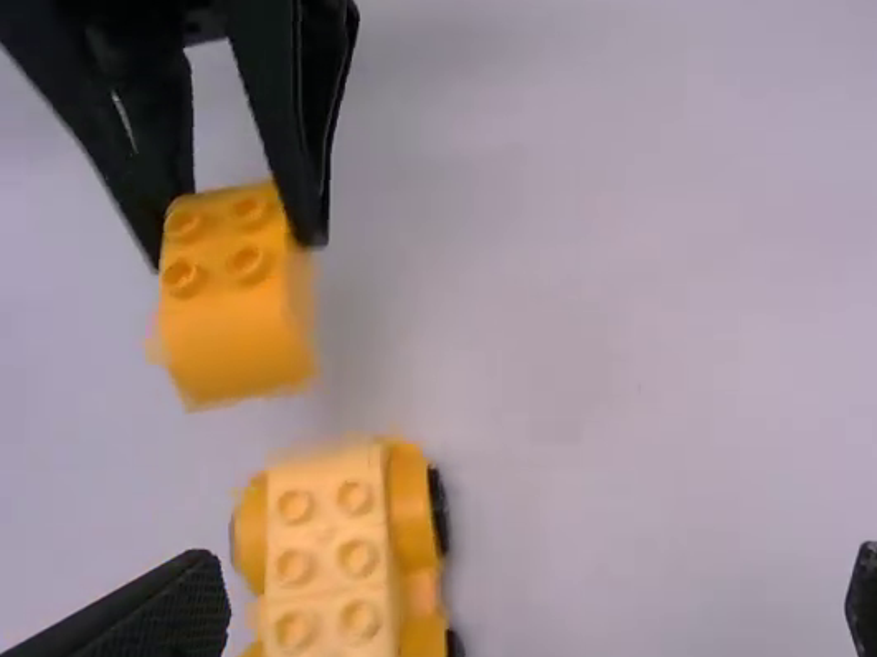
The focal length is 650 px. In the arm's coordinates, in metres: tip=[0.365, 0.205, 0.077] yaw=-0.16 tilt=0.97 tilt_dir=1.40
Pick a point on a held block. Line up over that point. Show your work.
Held block: at (245, 296)
Where the gripper would land: (533, 650)
Gap right in the picture ≈ -0.067 m
Gap up in the picture ≈ 0.069 m
Picture right, in the arm's axes = (cos(yaw), sin(yaw)) = (cos(-0.16), sin(-0.16)) = (0.987, -0.159)
Picture up, in the arm's axes = (-sin(yaw), cos(yaw)) = (0.159, 0.987)
Move = gap right · picture right + gap up · picture up = -0.067 · (0.987, -0.159) + 0.069 · (0.159, 0.987) = (-0.055, 0.079) m
Goal = tip + move = (0.365, 0.205) + (-0.055, 0.079) = (0.310, 0.284) m
Distance to move = √((-0.055)² + 0.079²) = 0.096 m
Lined up to begin with (within 0.02 m)? 0.096 ≥ 0.02, so no
